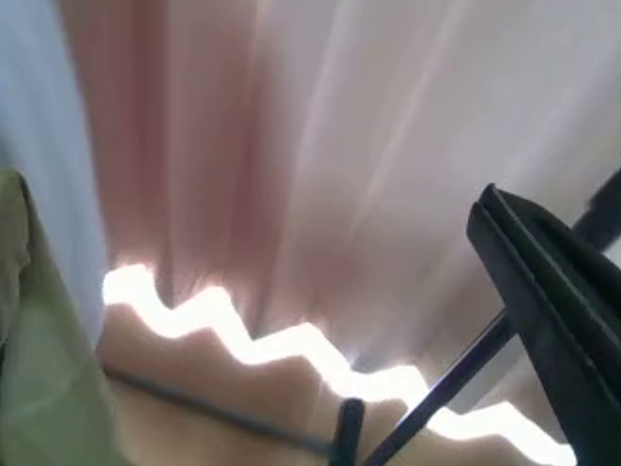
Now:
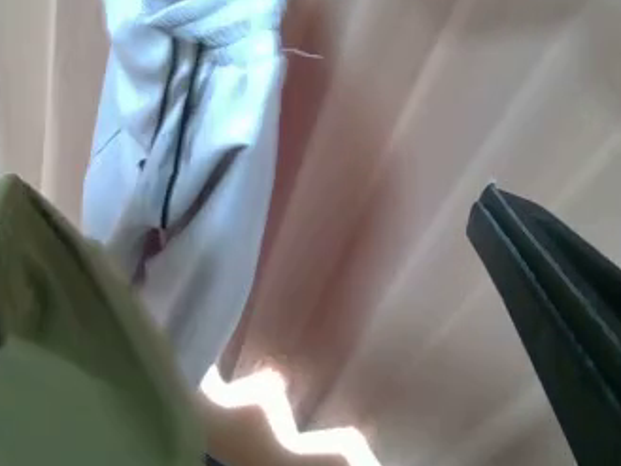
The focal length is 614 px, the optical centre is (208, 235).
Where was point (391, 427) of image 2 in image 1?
[341, 311]
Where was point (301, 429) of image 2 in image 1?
[253, 338]
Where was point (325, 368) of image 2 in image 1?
[262, 270]
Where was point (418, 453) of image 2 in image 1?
[373, 330]
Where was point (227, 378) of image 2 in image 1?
[170, 305]
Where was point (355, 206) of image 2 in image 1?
[236, 95]
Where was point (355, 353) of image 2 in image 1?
[285, 249]
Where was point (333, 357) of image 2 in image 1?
[264, 259]
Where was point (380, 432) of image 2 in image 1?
[332, 320]
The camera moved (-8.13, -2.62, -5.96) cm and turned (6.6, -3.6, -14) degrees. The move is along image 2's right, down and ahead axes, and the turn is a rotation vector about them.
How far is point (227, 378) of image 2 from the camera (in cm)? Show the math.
In image 1: (170, 305)
Lens distortion: small
With the camera's turn undone = (170, 305) rotated by (-6.6, 3.6, 14) degrees = (183, 370)
Disparity in x = 183 − 227 = -44 px
Pixels from centre = 183 − 208 = -25 px
Depth = (focal length × move right − pixels from centre × move ahead) / disparity = (614 × (-8.13) − (-25) × (-5.96)) / (-44) = (-4991.82 − 149) / (-44) = -5140.82 / (-44) = 116.8 cm
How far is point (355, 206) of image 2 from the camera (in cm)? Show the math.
In image 1: (236, 95)
Lens distortion: small
With the camera's turn undone = (236, 95) rotated by (-6.6, 3.6, 14) degrees = (298, 182)
Disparity in x = 298 − 355 = -57 px
Pixels from centre = 298 − 208 = 90 px
Depth = (focal length × move right − pixels from centre × move ahead) / disparity = (614 × (-8.13) − 90 × (-5.96)) / (-57) = (-4991.82 − (-536.4)) / (-57) = -4455.42 / (-57) = 78.2 cm
